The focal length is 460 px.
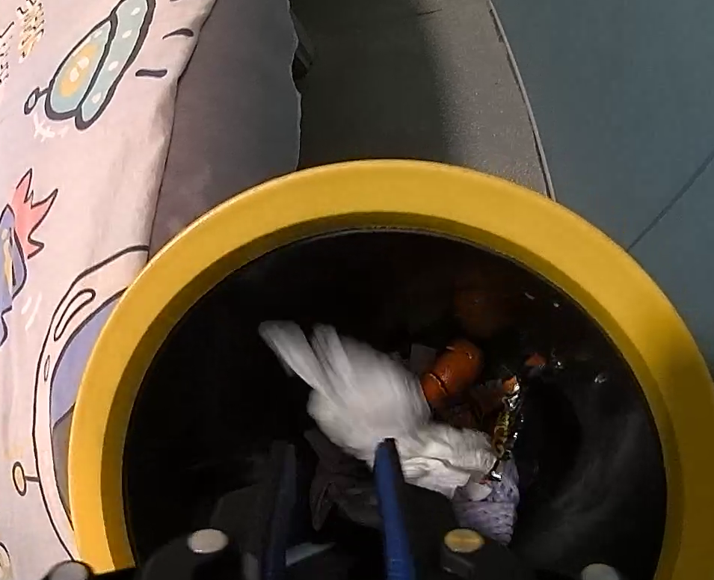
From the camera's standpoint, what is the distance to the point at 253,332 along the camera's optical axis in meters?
0.214

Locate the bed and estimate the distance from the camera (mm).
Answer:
(37,165), 335 mm

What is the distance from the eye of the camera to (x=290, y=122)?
1.583 ft

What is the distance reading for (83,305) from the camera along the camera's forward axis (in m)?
0.278

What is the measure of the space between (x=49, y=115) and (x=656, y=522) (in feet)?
1.722

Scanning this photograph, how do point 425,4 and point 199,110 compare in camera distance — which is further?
point 425,4

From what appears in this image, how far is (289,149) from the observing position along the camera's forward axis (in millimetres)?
472

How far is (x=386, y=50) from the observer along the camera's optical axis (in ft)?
2.638

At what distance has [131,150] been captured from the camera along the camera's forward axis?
30.0 cm

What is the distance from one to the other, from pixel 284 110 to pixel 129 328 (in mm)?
359

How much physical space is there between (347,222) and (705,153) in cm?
21.1

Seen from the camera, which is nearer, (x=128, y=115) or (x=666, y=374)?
(x=666, y=374)

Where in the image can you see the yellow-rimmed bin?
(703, 449)

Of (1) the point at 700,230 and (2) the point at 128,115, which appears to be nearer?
(1) the point at 700,230

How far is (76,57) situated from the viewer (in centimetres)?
35.3

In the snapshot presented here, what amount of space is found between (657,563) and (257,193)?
0.207m

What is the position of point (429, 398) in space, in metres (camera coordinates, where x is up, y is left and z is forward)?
(-0.083, -0.057, 0.346)

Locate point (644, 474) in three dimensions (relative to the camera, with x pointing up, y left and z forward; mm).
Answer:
(-67, -111, 141)

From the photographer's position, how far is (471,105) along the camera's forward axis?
73.5cm
